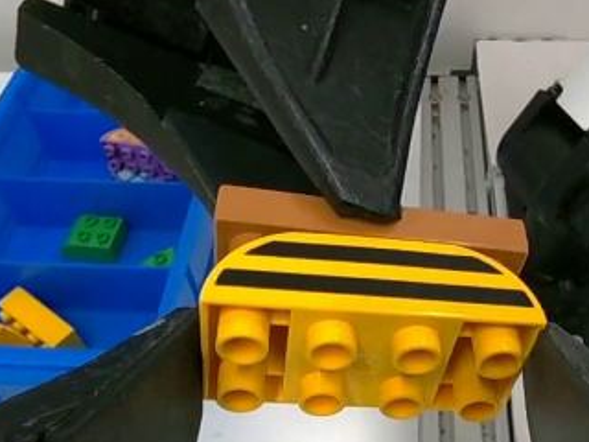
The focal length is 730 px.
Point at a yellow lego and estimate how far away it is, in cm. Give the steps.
Position in the image: (323, 323)
Edge pixels: (202, 319), (538, 334)
Size in pixels = sqrt((538 - 202)^2 + (334 - 319)^2) = 336 px
Physical size: about 6.2 cm
Depth = focal length * physical size / size in pixels = 730 * 6.2 / 336 = 13.5 cm
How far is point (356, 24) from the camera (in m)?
0.172
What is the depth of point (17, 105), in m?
0.599
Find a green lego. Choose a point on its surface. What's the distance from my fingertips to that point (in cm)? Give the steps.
Where the fingertips would meet: pixel (364, 336), depth: about 14.9 cm
Green lego: pixel (96, 238), depth: about 56.7 cm
Ahead = object depth - fingertip depth = 56.7 - 14.9 = 41.8 cm
Right of the fingertips: about -22.8 cm
Down from the fingertips: about -3.0 cm
Distance = sqrt(ahead^2 + right^2 + down^2) = sqrt(41.8^2 + (-22.8)^2 + (-3.0)^2) = 47.7 cm
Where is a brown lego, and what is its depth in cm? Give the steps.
Position in the image: (249, 212)
Edge pixels: (215, 222), (526, 235)
Size in pixels = sqrt((526 - 215)^2 + (235 - 222)^2) = 311 px
Physical size: about 6.4 cm
Depth = focal length * physical size / size in pixels = 730 * 6.4 / 311 = 15.0 cm
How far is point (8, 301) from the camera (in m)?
0.517
